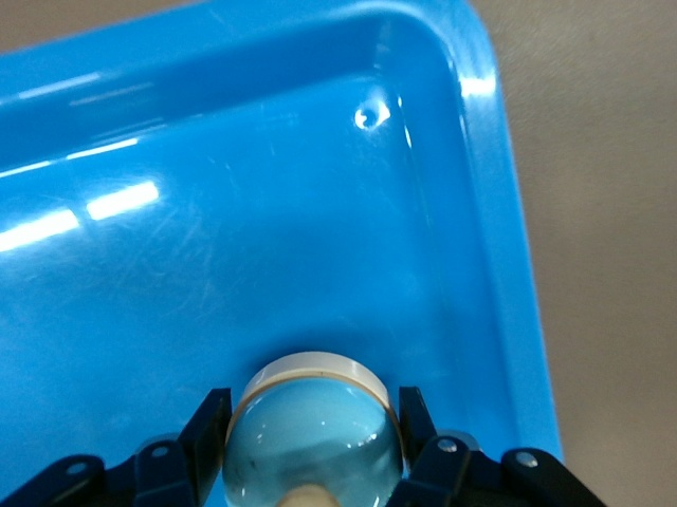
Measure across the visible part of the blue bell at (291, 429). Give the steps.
Actual size ~ 5.6 cm
Endpoints: (227, 429), (399, 429)
Size in pixels = 399 - 227 = 172 px
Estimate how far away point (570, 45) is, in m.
0.153
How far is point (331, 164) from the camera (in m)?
0.155
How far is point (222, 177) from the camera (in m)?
0.155
